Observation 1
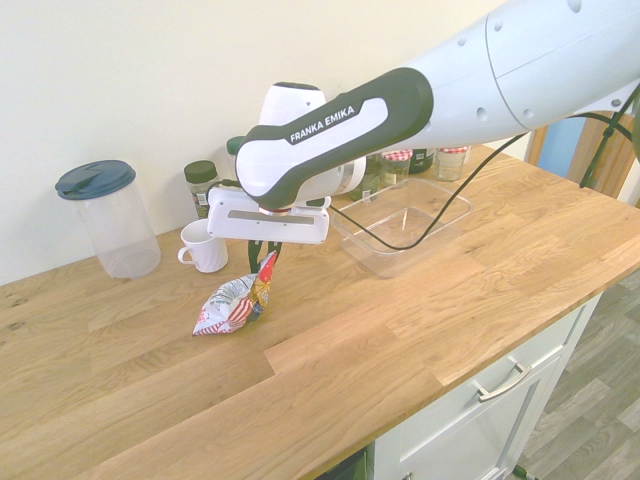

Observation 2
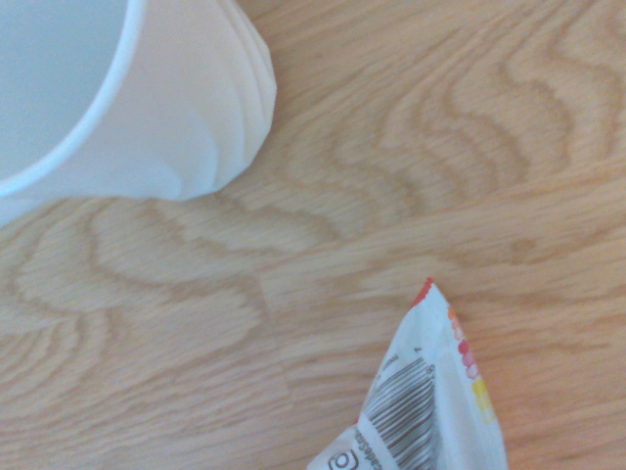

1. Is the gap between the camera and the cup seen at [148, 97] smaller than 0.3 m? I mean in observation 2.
yep
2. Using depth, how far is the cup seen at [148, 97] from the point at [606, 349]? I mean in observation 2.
around 0.135 m
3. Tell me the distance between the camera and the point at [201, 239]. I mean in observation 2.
around 0.200 m
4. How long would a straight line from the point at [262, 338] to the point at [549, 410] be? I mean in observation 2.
around 0.088 m
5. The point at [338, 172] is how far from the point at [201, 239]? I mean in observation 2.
around 0.052 m
